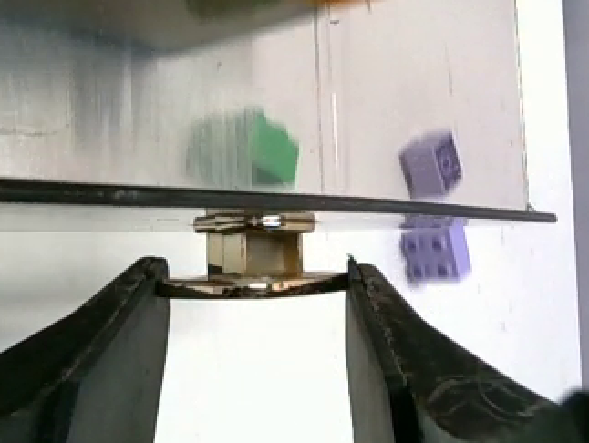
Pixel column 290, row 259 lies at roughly 13 cm from the camera.
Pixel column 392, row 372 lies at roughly 9 cm from the camera.
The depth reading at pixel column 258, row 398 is 32 cm.
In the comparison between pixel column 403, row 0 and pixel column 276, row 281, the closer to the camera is pixel column 276, row 281.
